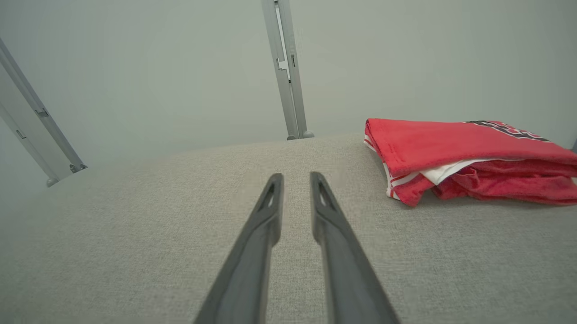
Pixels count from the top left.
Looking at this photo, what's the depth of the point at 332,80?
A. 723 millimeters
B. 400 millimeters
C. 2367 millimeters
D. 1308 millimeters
A.
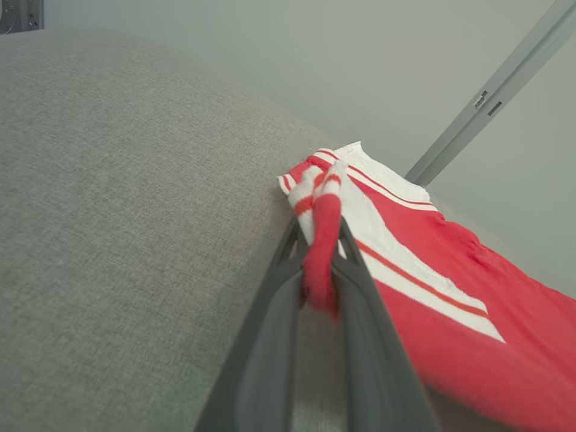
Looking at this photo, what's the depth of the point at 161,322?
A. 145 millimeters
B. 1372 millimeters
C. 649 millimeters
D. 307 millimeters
A.
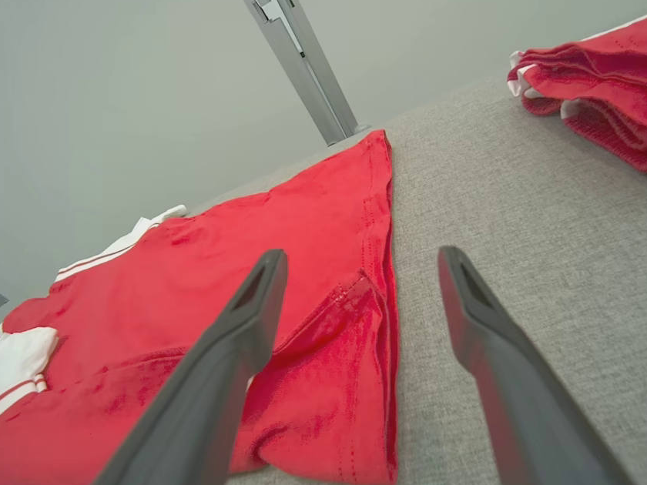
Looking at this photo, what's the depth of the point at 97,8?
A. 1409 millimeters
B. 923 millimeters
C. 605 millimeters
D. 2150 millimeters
C.
